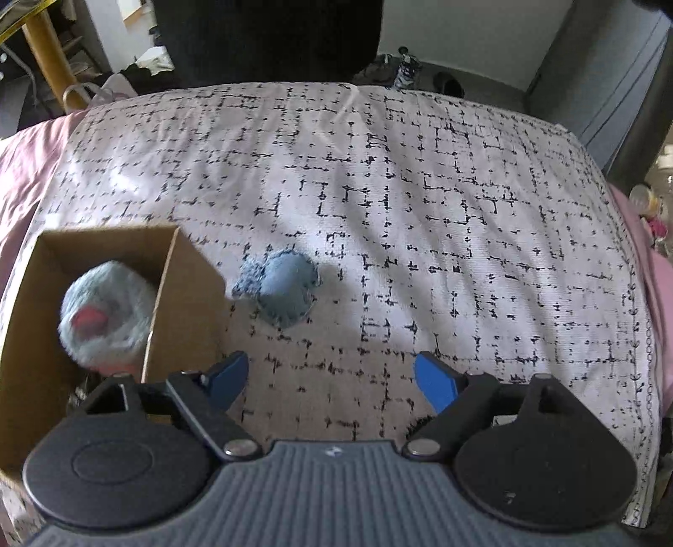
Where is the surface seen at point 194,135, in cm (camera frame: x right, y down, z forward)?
(-17.0, -18.0, 33.1)

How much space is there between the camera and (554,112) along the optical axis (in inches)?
38.08

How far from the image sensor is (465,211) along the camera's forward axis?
1.006ft

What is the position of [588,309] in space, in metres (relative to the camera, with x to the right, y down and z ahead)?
(0.288, 0.032, 0.264)

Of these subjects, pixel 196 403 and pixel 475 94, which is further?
pixel 475 94

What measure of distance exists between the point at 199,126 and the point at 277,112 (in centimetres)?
10.2

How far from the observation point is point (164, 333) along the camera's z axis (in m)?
0.15

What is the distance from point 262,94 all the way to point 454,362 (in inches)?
15.43

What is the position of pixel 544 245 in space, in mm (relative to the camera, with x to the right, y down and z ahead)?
(237, -41, 291)

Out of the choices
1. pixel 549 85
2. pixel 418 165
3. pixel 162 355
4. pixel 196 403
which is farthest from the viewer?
pixel 549 85

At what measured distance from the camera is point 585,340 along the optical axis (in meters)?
0.25

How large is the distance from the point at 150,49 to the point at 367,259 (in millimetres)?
1960

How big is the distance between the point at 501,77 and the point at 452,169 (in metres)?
1.34

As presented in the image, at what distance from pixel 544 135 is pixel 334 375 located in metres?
0.46

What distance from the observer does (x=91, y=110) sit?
0.35 meters

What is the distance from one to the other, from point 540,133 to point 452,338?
0.37m

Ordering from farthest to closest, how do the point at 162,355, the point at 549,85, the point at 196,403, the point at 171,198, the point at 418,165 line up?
1. the point at 549,85
2. the point at 418,165
3. the point at 171,198
4. the point at 162,355
5. the point at 196,403

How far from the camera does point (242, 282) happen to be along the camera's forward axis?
0.26 meters

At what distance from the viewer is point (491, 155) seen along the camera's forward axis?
33.6cm

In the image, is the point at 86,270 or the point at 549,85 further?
the point at 549,85

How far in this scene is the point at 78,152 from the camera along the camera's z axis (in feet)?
1.06

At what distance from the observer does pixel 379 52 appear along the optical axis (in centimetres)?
108.1
